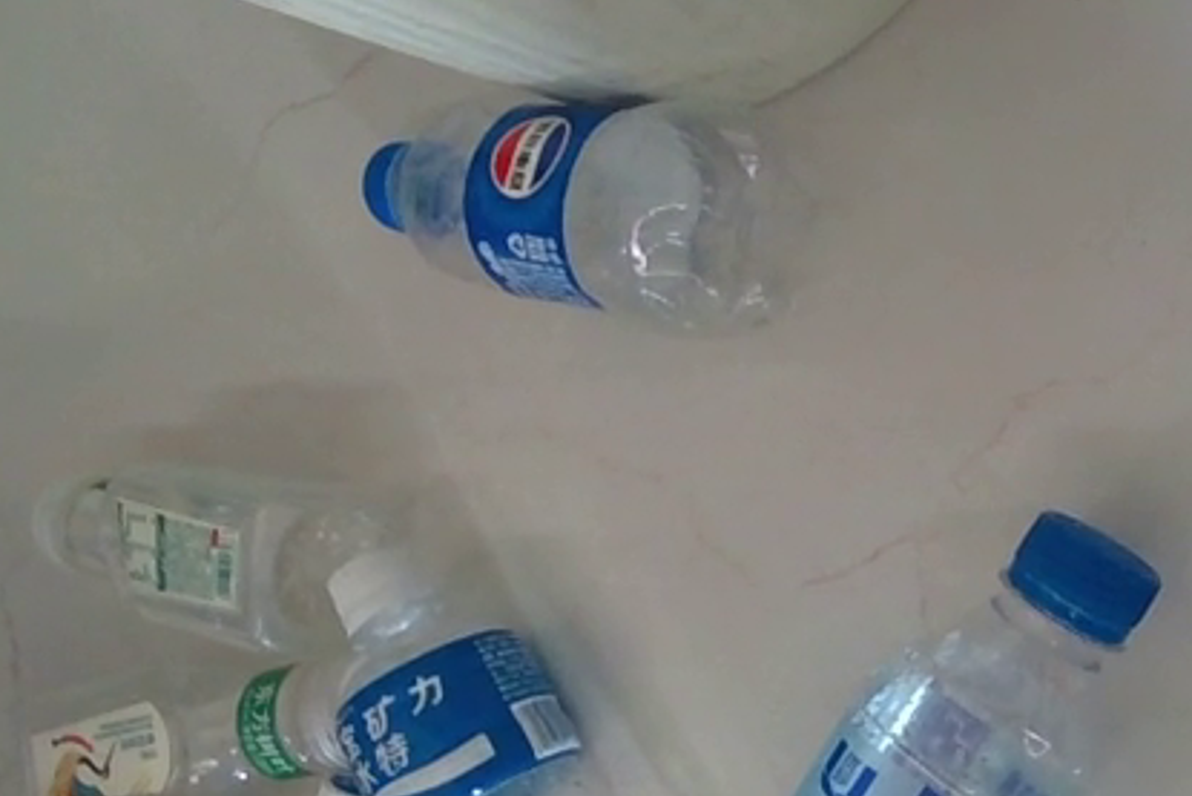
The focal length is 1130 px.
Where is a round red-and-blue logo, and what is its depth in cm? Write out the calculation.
Pixel: (529, 153)
Endpoints: (496, 185), (565, 116)
Apparent size = √((565 - 496)² + (185 - 116)²) = 98 px
Physical size ≈ 2.7 cm
Depth = focal length × physical size / apparent size = 1130 × 2.7 / 98 = 31.1 cm
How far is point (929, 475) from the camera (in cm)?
31.2
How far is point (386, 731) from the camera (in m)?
0.327
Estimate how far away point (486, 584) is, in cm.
38.8
